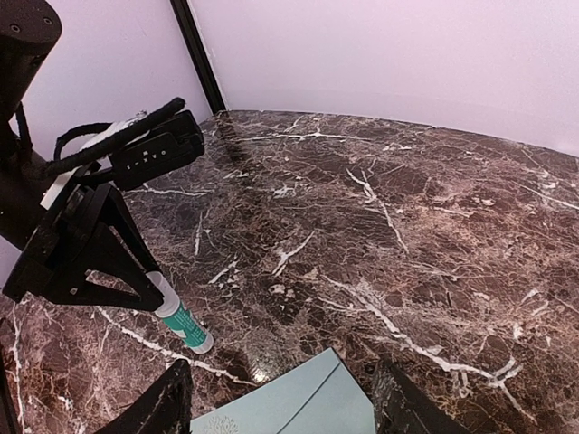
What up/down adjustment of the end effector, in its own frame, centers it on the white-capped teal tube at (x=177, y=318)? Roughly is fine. 8 centimetres down.
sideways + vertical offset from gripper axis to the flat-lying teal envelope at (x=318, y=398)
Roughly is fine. 3 centimetres right / 12 centimetres down.
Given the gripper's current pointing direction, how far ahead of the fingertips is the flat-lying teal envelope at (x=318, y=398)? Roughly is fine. 6 centimetres.
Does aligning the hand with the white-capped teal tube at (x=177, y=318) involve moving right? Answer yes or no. No.
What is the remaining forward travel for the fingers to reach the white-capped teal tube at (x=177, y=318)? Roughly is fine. 11 centimetres.
